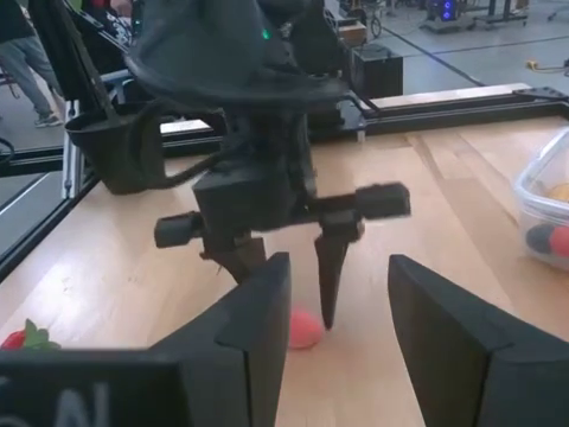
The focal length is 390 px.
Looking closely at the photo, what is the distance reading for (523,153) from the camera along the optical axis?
48.0 cm

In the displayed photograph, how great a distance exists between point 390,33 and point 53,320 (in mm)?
5614

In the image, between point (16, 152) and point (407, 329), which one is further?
point (16, 152)

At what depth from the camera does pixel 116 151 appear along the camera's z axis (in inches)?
19.78

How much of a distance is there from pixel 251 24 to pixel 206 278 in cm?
24.4

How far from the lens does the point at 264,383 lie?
0.227 ft

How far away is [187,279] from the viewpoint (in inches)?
14.60

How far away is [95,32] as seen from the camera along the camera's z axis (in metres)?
0.535

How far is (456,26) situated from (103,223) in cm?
586.4

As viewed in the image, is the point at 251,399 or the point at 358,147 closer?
the point at 251,399

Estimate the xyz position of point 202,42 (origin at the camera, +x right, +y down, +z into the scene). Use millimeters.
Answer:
(-40, -83, 187)

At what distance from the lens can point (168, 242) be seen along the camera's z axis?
0.276 metres

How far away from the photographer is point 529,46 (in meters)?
3.918

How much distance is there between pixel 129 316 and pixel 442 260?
27.9 cm

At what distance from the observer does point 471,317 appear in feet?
0.213

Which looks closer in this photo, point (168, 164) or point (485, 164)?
point (485, 164)

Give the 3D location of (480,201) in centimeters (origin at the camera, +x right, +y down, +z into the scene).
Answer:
(21.4, -1.4, 40.4)

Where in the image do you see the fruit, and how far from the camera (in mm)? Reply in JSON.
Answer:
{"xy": [302, 330], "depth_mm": 272}
